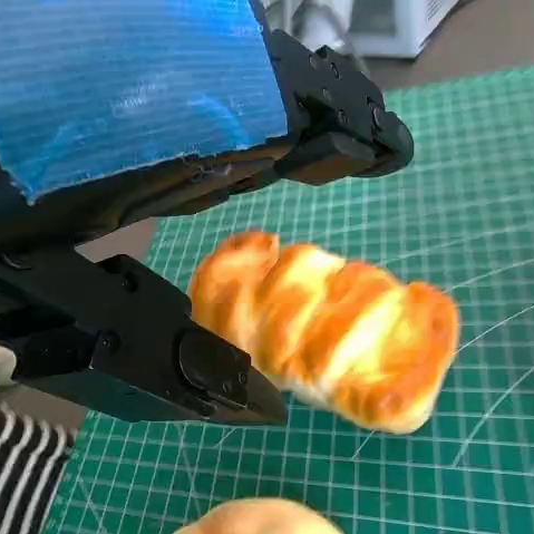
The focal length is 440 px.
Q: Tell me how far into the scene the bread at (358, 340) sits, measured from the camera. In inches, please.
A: 6.2 inches.
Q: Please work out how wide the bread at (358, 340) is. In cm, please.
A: 5.8 centimeters.
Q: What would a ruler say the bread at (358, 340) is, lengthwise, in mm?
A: 110 millimeters.
